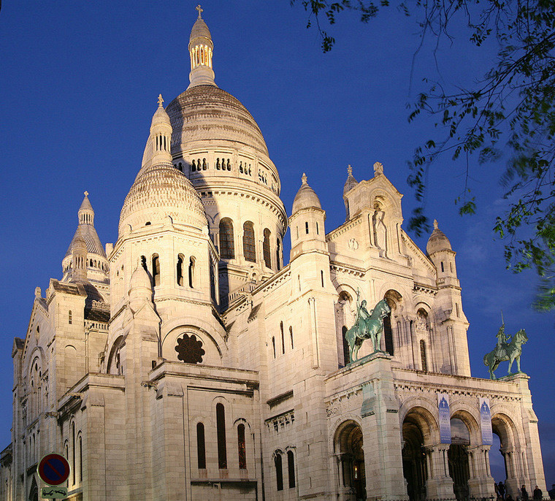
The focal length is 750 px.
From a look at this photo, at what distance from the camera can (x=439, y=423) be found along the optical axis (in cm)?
4259

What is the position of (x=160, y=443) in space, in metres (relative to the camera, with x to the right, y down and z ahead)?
(-7.14, 11.76, 45.56)

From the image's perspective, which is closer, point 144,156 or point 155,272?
point 155,272

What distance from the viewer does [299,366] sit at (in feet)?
152

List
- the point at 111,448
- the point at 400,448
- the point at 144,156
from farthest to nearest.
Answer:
the point at 144,156 → the point at 111,448 → the point at 400,448

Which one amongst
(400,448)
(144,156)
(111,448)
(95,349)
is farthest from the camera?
(144,156)

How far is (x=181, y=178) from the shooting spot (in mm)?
57844

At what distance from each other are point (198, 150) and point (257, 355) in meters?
24.8

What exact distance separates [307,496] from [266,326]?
12.1m

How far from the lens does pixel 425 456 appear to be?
141ft

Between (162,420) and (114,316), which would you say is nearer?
(162,420)

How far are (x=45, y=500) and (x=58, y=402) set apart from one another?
21.8 feet

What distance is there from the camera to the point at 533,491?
45.1m

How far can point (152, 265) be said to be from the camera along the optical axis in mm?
54062

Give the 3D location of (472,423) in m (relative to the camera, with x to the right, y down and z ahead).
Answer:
(11.73, 10.37, 44.91)

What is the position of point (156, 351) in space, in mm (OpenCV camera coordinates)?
(-8038, 6726, 49750)

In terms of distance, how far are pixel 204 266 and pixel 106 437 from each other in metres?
14.5

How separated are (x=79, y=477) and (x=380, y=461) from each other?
66.1ft

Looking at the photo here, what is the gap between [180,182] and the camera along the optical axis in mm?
57219

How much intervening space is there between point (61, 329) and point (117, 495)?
1470 centimetres

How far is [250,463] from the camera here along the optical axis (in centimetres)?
4856

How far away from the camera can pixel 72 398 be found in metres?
50.0

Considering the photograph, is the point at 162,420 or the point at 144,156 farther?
the point at 144,156
